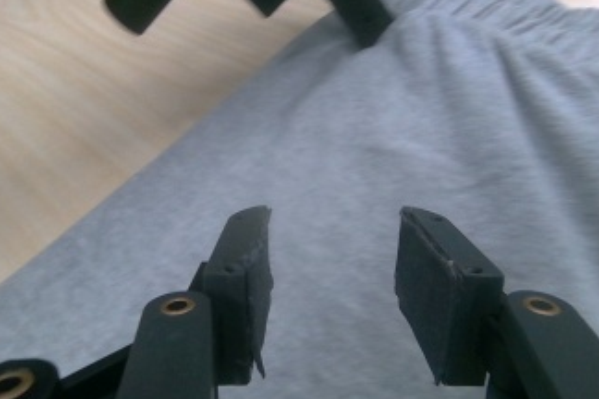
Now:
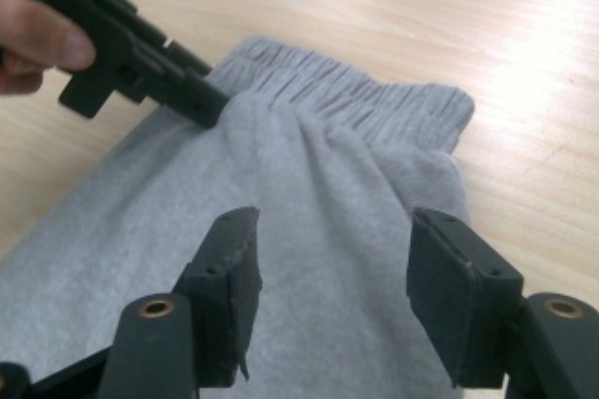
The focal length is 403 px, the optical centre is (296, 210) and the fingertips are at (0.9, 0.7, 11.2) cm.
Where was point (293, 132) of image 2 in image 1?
[484, 44]
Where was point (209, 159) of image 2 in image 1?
[383, 69]
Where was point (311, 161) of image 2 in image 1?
[509, 72]
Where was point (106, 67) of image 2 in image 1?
out of view
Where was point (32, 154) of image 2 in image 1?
[177, 62]
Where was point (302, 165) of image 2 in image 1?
[500, 74]
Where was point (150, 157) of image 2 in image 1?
[312, 67]
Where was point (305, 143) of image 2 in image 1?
[500, 55]
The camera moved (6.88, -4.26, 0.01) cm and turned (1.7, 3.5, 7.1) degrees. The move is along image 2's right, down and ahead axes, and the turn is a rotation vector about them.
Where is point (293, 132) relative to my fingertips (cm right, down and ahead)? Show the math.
Same point in image 1: (484, 44)
Lens distortion: small
With the camera's turn undone = (484, 44) rotated by (-1.7, -3.5, -7.1) degrees = (433, 42)
Shift in x = 433 - 293 = 140 px
Pixels from centre = 433 - 296 = 137 px
Depth = (focal length * move right - pixels from centre * move ahead) / shift = (403 * 6.88 - 137 * 0.01) / 140 = (2772.64 - 1.37) / 140 = 2771.27 / 140 = 19.8 cm
Right of the camera = (x - centre x) * depth / focal length = (293 - 296) * 19.8 / 403 = -0.1 cm
Down from the camera = (y - centre y) * depth / focal length = (132 - 210) * 19.8 / 403 = -3.8 cm
From the fingertips = (right, down, depth) - fingertips = (-0.1, -3.8, 19.8) - (0.9, 0.7, 11.2) = (-1.0, -4.5, 8.6) cm
Between the fingers? no
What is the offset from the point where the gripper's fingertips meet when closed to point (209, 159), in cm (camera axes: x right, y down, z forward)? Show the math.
Same point in image 1: (383, 69)
Lens distortion: small
With the camera's turn undone = (383, 69) rotated by (-1.7, -3.5, -7.1) degrees = (340, 76)
Shift in x = 340 - 209 = 131 px
Pixels from centre = 340 - 296 = 44 px
Depth = (focal length * move right - pixels from centre * move ahead) / shift = (403 * 6.88 - 44 * 0.01) / 131 = (2772.64 - 0.44) / 131 = 2772.2 / 131 = 21.2 cm
Right of the camera = (x - centre x) * depth / focal length = (209 - 296) * 21.2 / 403 = -4.6 cm
Down from the camera = (y - centre y) * depth / focal length = (159 - 210) * 21.2 / 403 = -2.7 cm
From the fingertips = (right, down, depth) - fingertips = (-4.6, -2.7, 21.2) - (0.9, 0.7, 11.2) = (-5.5, -3.4, 10.0) cm
Between the fingers? no
